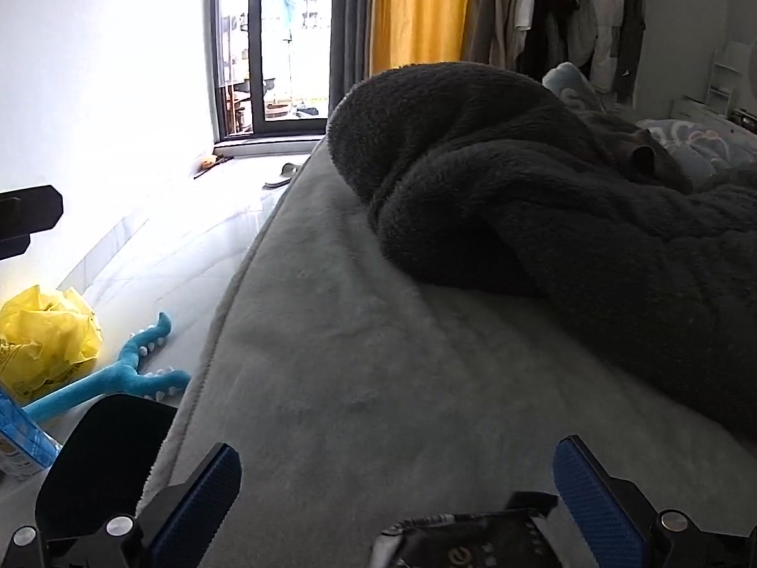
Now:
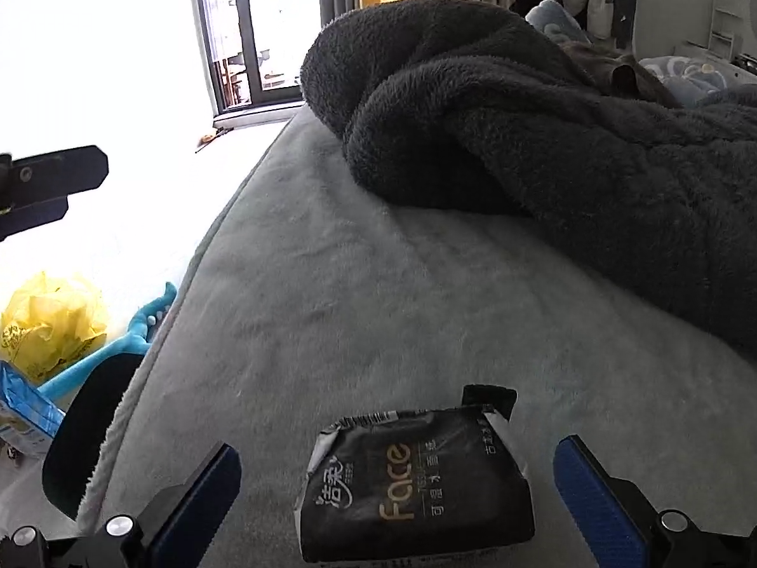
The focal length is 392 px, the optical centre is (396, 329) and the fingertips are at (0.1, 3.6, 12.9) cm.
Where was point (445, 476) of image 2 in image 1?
out of view
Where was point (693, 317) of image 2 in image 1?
[696, 404]
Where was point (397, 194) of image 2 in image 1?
[425, 272]
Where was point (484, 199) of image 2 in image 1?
[508, 282]
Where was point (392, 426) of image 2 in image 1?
[451, 529]
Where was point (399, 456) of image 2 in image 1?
[460, 558]
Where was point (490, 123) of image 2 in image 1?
[531, 219]
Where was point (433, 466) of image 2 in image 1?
[491, 566]
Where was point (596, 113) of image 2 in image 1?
[623, 207]
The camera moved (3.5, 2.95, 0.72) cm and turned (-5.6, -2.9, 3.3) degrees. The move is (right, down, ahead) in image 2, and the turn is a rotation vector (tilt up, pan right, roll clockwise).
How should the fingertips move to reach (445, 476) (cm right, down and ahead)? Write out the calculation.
In image 1: out of view, so can't triangulate
Depth ~ 11.3 cm
Right of the camera ~ 1.5 cm
Down from the camera ~ 4.5 cm
From the fingertips = (right, down, depth) - fingertips = (1.5, 4.5, 11.3) - (0.1, 3.6, 12.9) = (1.4, 0.9, -1.6) cm
Would the fingertips close on that exact spot? yes
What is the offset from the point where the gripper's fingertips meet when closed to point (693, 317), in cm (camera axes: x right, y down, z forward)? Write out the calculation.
In image 1: (696, 404)
Lens distortion: too large to triangulate
Depth ~ 20.8 cm
Right of the camera ~ 20.0 cm
Down from the camera ~ -0.8 cm
From the fingertips = (right, down, depth) - fingertips = (20.0, -0.8, 20.8) - (0.1, 3.6, 12.9) = (19.9, -4.4, 7.9) cm
Would the fingertips close on that exact spot? no
